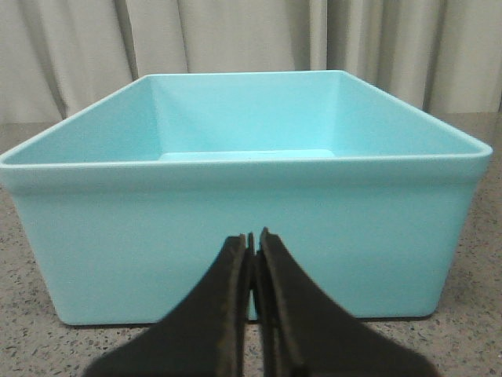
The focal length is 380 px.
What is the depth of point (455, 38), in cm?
65.4
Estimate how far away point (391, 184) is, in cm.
18.0
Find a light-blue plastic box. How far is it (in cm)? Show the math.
Location: (131, 192)
Edges: (14, 202), (474, 191)
Apparent span = sqrt((474 - 14)^2 + (202 - 191)^2) = 460 px
Actual span ≈ 21.8 cm
Distance from the camera = focal length * actual span / apparent span = 380 * 21.8 / 460 = 18.0 cm
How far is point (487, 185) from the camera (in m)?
0.390
